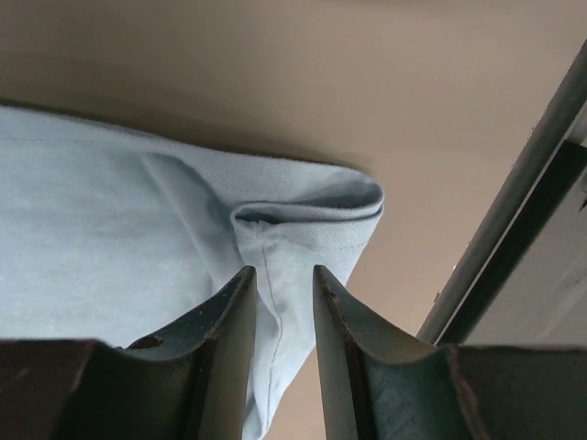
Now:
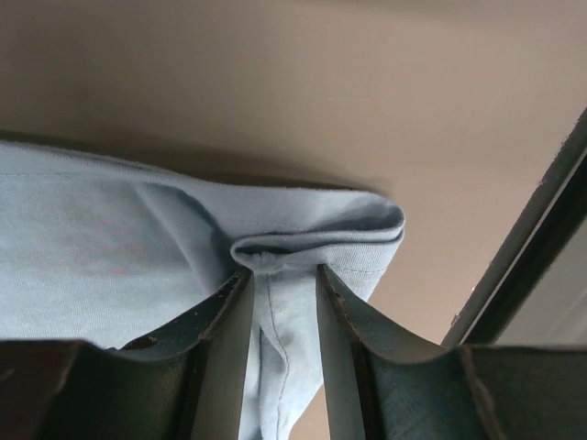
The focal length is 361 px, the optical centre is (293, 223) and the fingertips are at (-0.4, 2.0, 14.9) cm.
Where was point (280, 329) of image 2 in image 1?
[276, 298]
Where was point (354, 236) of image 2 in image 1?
[340, 212]
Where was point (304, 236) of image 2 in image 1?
[295, 207]
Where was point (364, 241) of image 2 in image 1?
[349, 217]
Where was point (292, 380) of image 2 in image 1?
[283, 345]
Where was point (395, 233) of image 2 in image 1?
[375, 208]
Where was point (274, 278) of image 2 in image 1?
[270, 249]
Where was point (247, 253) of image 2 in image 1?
[246, 220]
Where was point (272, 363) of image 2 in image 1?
[267, 327]
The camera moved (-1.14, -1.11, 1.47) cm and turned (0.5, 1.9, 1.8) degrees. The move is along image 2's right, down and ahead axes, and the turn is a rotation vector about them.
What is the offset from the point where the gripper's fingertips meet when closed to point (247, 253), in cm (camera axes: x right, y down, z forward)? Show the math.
In image 1: (246, 220)
Lens distortion: small
Corrected for the turn = (246, 220) rotated by (-0.5, -1.9, -1.8) degrees = (234, 225)
Disparity in y = 225 − 253 = -28 px
Pixels from centre = 225 − 223 = 2 px
Depth = (focal length × move down − pixels from centre × move ahead) ÷ disparity = (361 × (-1.11) − 2 × 1.47) ÷ (-28) = (-400.71 − 2.94) ÷ (-28) = -403.65 ÷ (-28) = 14.4 cm
Right of the camera = (x − centre x) × depth ÷ focal length = (247 − 293) × 14.4 ÷ 361 = -1.8 cm
Down from the camera = (y − centre y) × depth ÷ focal length = (253 − 223) × 14.4 ÷ 361 = 1.2 cm
Offset = (right, down, depth) − fingertips = (-1.8, 1.2, 14.4) − (-0.4, 2.0, 14.9) = (-1.4, -0.8, -0.5) cm
Would closing now pinch that exact spot? yes
